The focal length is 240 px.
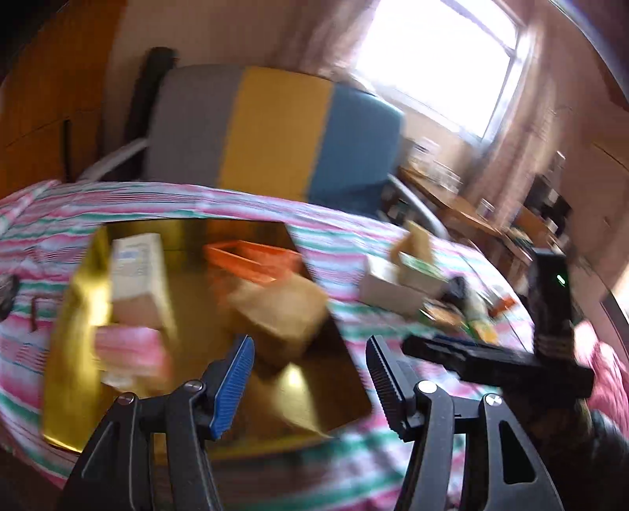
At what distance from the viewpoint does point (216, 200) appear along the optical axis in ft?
1.379

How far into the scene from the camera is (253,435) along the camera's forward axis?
166 millimetres

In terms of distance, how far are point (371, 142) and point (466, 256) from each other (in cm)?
63.6

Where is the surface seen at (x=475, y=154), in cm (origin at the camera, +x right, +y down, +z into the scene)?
(117.3, -84.5, 124.8)

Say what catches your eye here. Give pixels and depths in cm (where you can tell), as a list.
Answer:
- gold container (75, 315)
- white box (138, 275): 18.2 cm
- orange rack (252, 260)
- pink brush (130, 350): 15.3 cm
- tan sponge (283, 315): 20.1 cm

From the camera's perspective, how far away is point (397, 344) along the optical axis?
289 mm

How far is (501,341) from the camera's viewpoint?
356 mm

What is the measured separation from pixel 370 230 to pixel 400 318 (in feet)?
0.776

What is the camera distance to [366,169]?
3.168 feet

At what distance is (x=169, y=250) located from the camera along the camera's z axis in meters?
0.286

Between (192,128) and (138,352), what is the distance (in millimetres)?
946

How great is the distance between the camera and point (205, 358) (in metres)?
0.204

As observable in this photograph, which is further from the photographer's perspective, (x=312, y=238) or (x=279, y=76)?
(x=279, y=76)

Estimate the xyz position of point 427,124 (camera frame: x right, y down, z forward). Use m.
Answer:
(0.712, -0.911, 1.127)

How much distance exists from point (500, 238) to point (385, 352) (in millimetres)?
1872

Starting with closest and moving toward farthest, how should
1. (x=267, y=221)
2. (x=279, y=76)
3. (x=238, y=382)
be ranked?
(x=238, y=382), (x=267, y=221), (x=279, y=76)

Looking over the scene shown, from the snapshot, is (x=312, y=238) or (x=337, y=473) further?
(x=312, y=238)

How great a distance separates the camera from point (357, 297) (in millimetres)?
338
